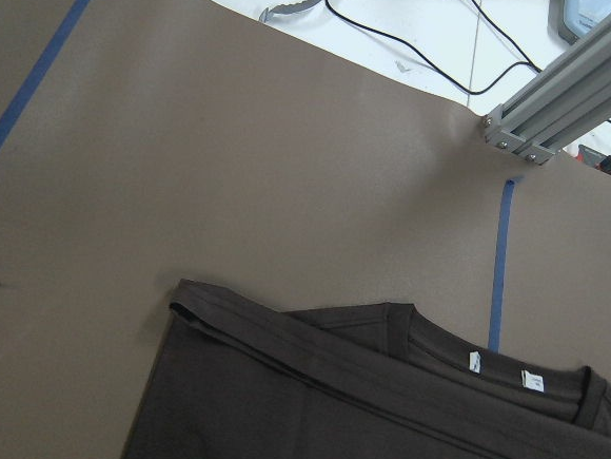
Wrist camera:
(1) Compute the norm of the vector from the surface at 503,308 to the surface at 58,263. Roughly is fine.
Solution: 339 mm
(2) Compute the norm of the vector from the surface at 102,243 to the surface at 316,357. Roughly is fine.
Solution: 166 mm
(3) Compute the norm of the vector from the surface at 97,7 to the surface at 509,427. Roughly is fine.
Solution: 459 mm
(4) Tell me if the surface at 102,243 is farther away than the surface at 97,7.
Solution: no
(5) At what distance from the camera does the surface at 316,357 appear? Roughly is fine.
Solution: 345 mm
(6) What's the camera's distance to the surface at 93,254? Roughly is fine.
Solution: 327 mm
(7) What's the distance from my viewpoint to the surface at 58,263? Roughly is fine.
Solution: 319 mm
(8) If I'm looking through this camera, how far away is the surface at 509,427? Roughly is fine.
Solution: 370 mm
